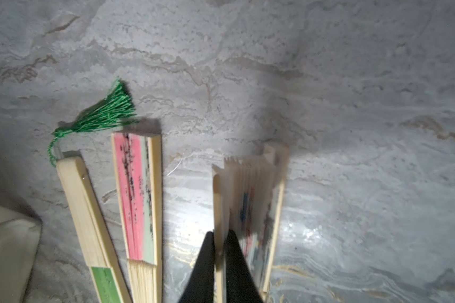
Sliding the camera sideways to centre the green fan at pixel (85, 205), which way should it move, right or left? left
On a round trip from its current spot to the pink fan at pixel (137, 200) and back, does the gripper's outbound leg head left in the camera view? yes
